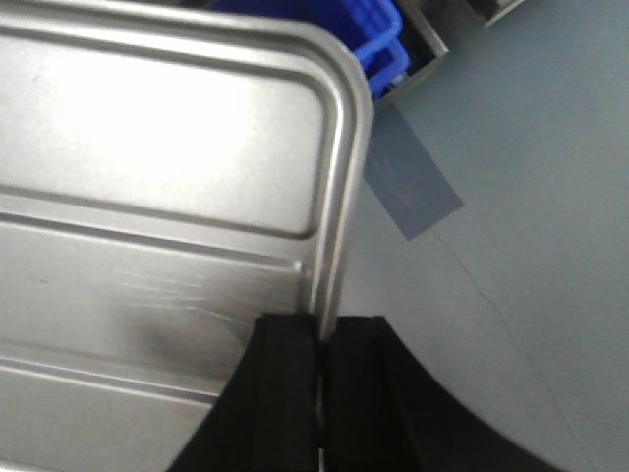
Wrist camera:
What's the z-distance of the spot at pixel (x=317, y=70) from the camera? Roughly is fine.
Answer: It's about 10 cm away.
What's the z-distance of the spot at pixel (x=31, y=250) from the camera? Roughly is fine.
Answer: It's about 12 cm away.
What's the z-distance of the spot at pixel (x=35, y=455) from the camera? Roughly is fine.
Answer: It's about 15 cm away.
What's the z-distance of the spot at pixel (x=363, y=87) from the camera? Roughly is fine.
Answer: It's about 10 cm away.
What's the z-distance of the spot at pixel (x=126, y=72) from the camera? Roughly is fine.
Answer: It's about 10 cm away.
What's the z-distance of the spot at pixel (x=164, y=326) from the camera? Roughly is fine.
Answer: It's about 12 cm away.
